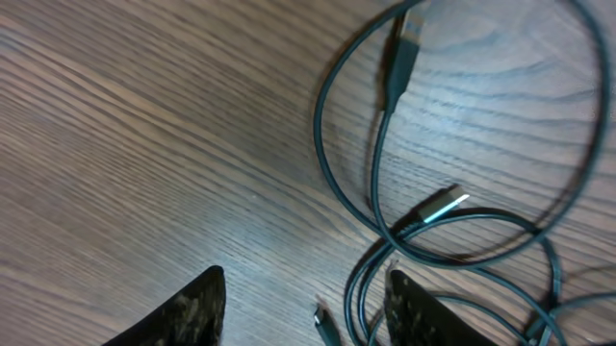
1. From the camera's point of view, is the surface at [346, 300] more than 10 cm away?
yes
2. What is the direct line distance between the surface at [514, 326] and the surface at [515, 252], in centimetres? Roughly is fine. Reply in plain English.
As the crow flies, the surface at [514, 326] to the surface at [515, 252] is 6 cm.
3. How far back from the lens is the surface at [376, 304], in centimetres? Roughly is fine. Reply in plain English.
The distance between the lens and the surface at [376, 304] is 21 cm.
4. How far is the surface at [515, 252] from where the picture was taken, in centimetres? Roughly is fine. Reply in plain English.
The distance between the camera and the surface at [515, 252] comes out to 18 cm.
